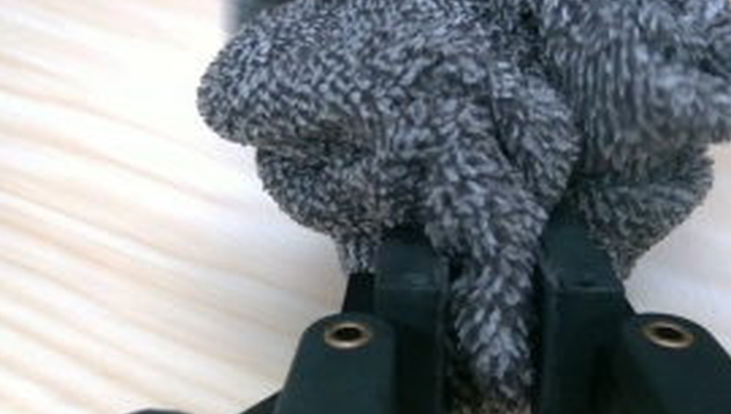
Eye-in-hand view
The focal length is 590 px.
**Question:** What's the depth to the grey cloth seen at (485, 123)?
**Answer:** ~0.079 m

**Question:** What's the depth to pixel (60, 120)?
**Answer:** ~0.179 m

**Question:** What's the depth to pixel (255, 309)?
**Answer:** ~0.144 m

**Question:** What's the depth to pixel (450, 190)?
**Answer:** ~0.079 m

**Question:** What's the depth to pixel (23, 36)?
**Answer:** ~0.198 m

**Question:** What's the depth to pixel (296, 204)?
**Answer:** ~0.098 m

